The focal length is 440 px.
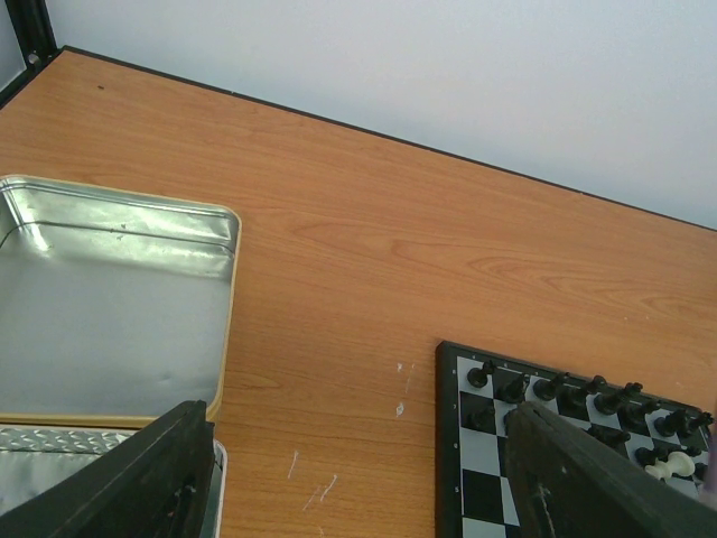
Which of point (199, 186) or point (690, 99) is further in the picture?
point (690, 99)

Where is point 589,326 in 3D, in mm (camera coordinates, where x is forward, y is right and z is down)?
(485, 262, 63)

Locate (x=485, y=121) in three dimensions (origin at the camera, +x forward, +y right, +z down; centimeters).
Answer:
(61.5, 18.4, -20.9)

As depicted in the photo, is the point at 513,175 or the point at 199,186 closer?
the point at 199,186

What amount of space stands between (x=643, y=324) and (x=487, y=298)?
20.8 cm

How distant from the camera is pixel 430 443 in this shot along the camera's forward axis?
0.350 m

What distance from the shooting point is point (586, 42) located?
52.3 centimetres

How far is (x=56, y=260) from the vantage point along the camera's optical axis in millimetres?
357

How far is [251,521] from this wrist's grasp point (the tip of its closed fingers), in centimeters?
23.7

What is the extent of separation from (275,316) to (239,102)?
0.319 m

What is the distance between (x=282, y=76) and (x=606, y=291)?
1.626 ft

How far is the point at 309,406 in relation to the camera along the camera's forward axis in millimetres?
341

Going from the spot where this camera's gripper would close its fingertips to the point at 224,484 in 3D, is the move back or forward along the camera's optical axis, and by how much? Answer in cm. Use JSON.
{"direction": "forward", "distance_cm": 18.6}

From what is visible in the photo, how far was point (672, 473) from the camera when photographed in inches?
14.72

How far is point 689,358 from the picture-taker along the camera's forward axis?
499 mm

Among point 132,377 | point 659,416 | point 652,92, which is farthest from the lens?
point 652,92

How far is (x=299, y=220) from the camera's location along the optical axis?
1.512 feet

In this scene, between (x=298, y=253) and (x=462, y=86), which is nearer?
(x=298, y=253)

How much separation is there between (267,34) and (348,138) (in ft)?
0.526

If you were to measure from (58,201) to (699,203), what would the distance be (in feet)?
2.885

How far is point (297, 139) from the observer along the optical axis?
54.4 centimetres

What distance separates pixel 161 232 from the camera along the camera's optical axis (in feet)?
1.257

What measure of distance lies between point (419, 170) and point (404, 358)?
279 millimetres

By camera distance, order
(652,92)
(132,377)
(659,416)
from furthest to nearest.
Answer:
1. (652,92)
2. (659,416)
3. (132,377)

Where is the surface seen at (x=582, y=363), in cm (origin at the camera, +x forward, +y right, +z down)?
(44.7, 23.4, 9.6)

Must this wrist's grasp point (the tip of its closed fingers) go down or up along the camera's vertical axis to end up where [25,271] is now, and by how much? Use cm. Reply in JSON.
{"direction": "up", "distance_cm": 3.4}

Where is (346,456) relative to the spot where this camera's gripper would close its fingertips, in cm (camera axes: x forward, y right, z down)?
(23.0, -0.7, 10.4)
